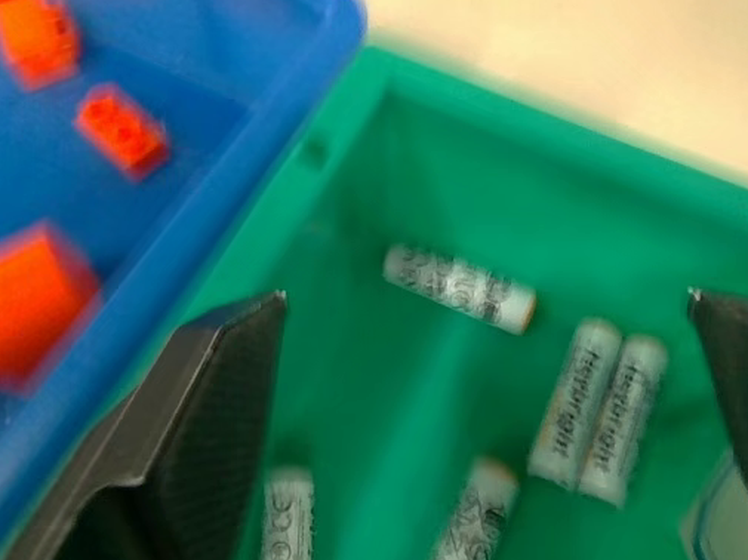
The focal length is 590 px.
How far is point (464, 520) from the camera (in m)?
0.162
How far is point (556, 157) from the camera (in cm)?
13.8
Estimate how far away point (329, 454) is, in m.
0.171
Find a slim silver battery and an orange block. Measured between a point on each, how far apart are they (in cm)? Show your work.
Slim silver battery: pixel (566, 434), depth ≈ 16.8 cm
Orange block: pixel (122, 131), depth ≈ 19.9 cm
Gap in the image plane ≈ 17.1 cm
Depth gap = 19.9 - 16.8 = 3.1 cm
Straight-line distance = sqrt(gap in the image plane^2 + depth gap^2) = sqrt(17.1^2 + 3.1^2) = 17.4 cm
